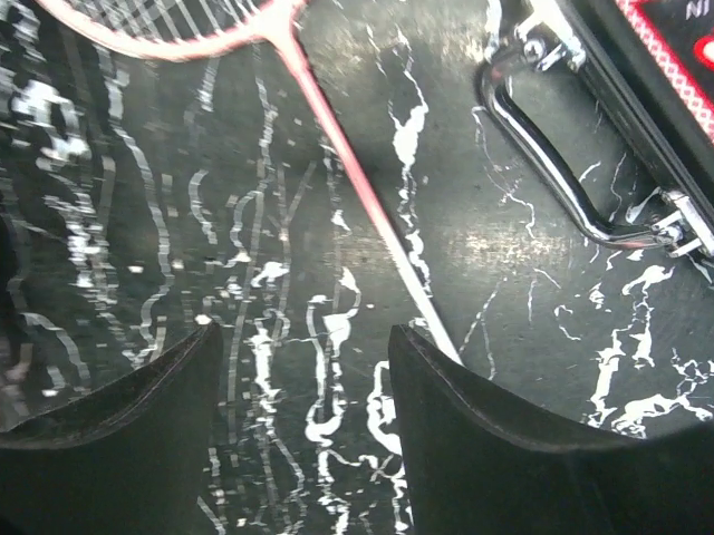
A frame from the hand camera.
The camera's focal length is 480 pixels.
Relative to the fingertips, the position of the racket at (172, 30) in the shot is higher.
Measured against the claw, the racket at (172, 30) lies left.
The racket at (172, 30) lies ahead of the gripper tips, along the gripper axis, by 6.0 inches.
